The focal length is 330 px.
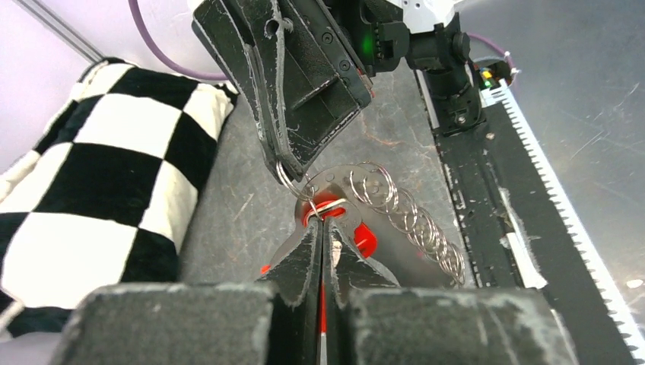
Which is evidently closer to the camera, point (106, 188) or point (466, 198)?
point (466, 198)

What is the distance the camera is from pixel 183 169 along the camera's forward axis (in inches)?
27.04

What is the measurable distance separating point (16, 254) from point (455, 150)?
0.68 meters

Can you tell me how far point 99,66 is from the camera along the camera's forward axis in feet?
2.50

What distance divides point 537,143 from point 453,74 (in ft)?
0.53

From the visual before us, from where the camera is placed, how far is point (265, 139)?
0.14m

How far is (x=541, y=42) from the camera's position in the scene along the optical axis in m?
0.54

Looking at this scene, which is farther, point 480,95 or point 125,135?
point 125,135

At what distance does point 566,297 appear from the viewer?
1.145ft

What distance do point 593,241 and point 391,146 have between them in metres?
0.31

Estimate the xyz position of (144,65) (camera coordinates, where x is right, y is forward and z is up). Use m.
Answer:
(-0.485, 0.865, 0.315)

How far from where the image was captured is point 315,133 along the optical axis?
0.16 meters

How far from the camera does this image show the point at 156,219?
0.59 meters

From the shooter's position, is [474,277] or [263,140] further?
[474,277]

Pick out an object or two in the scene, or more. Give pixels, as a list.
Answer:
- keyring [412, 220]

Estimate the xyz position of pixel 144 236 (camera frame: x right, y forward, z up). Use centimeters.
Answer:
(-31.7, 56.3, -9.2)

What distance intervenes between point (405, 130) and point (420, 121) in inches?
1.23

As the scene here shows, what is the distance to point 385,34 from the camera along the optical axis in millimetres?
294
